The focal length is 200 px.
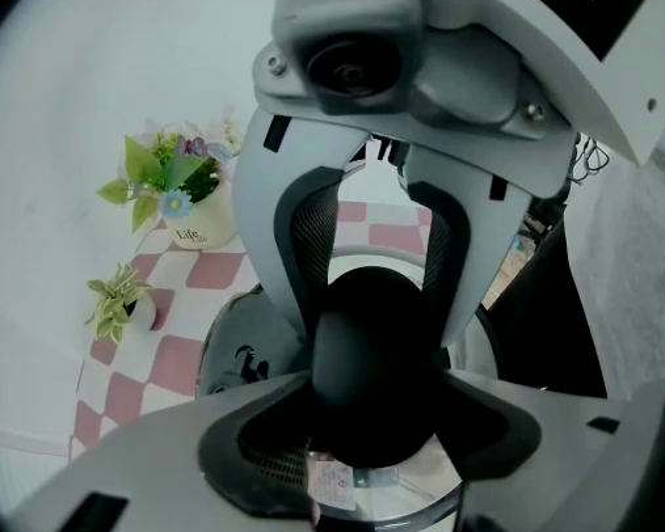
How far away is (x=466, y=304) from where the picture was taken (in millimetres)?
86

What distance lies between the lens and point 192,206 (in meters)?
0.242

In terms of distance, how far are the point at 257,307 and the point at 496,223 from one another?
5.54 inches

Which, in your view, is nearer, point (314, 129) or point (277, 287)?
point (314, 129)

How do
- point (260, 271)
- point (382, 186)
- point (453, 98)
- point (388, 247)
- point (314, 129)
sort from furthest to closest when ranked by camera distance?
point (382, 186), point (388, 247), point (260, 271), point (314, 129), point (453, 98)

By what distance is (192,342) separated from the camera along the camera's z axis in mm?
210

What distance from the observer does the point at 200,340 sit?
21.1cm

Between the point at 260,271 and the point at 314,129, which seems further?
the point at 260,271

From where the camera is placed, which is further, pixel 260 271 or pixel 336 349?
pixel 260 271

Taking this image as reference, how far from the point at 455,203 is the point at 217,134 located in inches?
13.02

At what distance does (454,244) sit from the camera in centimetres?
7.6

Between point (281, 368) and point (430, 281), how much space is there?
9.8 cm

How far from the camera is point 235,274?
267 millimetres

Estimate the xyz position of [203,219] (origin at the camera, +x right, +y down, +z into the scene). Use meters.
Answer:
(-0.185, -0.067, 0.265)

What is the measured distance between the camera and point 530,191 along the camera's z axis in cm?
5.0

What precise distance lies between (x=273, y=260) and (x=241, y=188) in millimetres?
37

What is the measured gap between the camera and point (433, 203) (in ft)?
0.225

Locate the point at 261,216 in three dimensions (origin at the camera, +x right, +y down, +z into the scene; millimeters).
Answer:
(-32, -22, 88)

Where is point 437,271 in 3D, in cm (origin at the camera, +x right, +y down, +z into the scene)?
(5.3, 0.3, 9.2)

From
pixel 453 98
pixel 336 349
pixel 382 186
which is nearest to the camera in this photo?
pixel 453 98

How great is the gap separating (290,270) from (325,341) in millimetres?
39

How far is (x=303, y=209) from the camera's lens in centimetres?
9.0

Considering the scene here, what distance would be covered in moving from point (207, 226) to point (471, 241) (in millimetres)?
319
